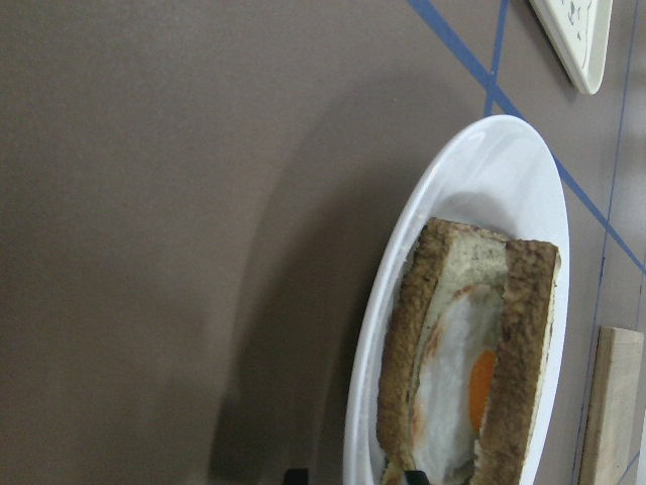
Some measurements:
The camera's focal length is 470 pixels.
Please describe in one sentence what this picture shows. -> The picture shows a white oval dish holding what appears to be toasted bread and a fried egg, set on a brown surface marked with blue lines.
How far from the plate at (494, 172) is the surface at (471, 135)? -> Approx. 5.0 centimeters
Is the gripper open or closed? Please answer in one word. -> Open
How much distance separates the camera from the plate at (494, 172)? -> Approx. 21.7 centimeters
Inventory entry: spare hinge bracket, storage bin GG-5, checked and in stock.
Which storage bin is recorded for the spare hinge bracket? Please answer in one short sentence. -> The recorded storage bin is GG-5.
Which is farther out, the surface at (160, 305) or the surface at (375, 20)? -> The surface at (375, 20)
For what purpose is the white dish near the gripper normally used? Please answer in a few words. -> Holding or serving food
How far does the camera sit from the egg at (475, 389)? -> Approx. 19.5 centimeters
